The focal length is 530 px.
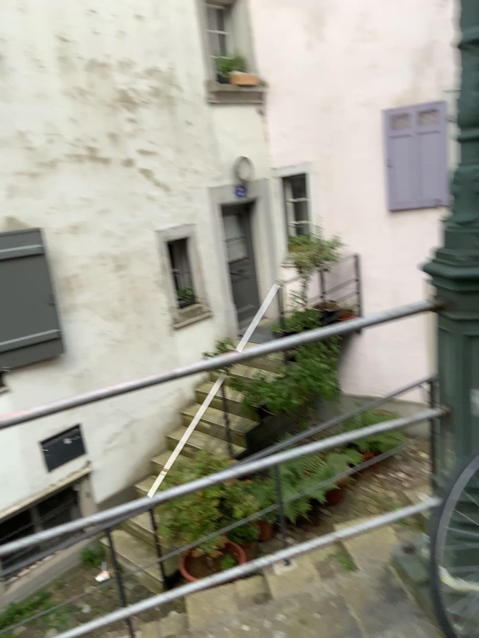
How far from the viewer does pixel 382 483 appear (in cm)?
396

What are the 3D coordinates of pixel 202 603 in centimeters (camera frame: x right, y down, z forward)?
(-24, 181, 335)

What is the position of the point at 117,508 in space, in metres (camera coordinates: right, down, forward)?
(-0.33, 0.52, 1.44)

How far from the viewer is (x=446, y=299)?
1361mm

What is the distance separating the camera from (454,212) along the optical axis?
1.34 m

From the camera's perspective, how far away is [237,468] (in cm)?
163

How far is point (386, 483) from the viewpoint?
392 cm

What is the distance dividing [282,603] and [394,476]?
8.41 ft

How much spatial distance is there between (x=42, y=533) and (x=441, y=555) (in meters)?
1.19

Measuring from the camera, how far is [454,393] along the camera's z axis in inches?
56.9

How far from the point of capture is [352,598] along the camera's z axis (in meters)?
1.69

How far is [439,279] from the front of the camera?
135 centimetres

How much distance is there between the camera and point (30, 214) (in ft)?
16.0

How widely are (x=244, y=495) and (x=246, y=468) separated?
3092 mm

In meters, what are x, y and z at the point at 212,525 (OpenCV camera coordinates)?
(-0.23, 1.66, 4.20)
